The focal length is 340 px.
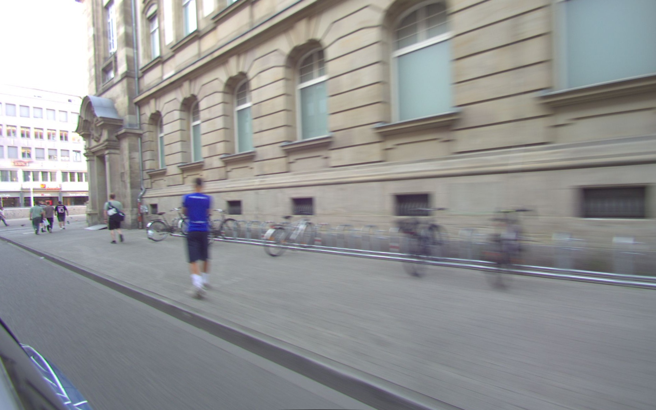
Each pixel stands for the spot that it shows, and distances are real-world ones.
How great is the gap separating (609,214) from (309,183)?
632 centimetres

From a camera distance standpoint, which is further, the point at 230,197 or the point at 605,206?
the point at 230,197

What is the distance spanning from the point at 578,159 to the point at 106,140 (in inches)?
771

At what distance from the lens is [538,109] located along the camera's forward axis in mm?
5974

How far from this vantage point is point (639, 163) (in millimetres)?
4969

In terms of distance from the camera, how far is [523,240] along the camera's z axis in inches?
210

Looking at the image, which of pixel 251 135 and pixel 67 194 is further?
pixel 67 194

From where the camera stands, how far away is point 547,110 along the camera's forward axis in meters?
5.88

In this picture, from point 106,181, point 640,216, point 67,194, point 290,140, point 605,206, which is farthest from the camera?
point 67,194

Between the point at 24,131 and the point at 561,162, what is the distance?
235 feet

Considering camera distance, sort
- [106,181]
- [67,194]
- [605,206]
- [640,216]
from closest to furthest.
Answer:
[640,216], [605,206], [106,181], [67,194]

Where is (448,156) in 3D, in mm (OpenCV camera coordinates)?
(2576, -941, 7005)

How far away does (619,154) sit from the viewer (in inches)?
203

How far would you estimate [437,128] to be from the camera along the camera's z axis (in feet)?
23.6

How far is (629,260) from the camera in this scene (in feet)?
14.7

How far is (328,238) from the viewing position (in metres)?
8.85

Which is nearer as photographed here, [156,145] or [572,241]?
[572,241]

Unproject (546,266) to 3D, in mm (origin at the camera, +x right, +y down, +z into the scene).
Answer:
(3682, 1006, 5604)

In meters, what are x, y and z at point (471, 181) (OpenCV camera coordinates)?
(2.83, -0.41, 6.49)

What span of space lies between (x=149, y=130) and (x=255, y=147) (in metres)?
8.79

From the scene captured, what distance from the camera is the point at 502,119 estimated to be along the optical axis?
6368mm

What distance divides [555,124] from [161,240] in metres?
11.8

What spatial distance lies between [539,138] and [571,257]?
205 centimetres
